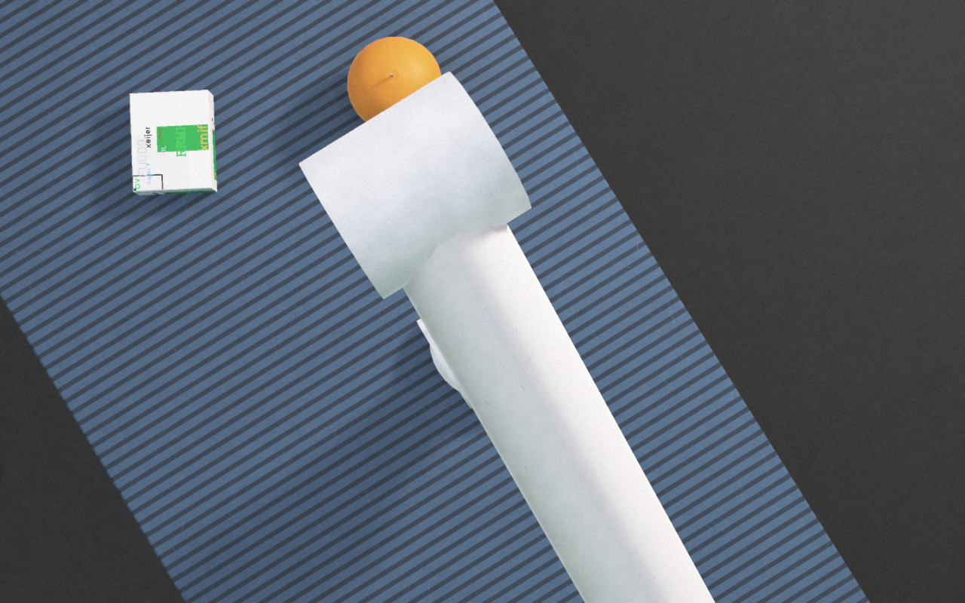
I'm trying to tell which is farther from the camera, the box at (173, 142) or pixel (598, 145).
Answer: Pixel (598, 145), it's more distant.
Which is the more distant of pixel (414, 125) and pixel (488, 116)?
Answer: Looks like pixel (488, 116).
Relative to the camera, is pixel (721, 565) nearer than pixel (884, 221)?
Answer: Yes.
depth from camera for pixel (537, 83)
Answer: The depth is 1.34 m.
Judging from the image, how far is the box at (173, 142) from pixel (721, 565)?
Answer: 0.61 m or so.
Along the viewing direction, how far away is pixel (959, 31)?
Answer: The depth is 2.00 m.
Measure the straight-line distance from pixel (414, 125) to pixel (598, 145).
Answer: It's about 1.30 m.
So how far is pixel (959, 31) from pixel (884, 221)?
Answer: Close to 0.28 m.
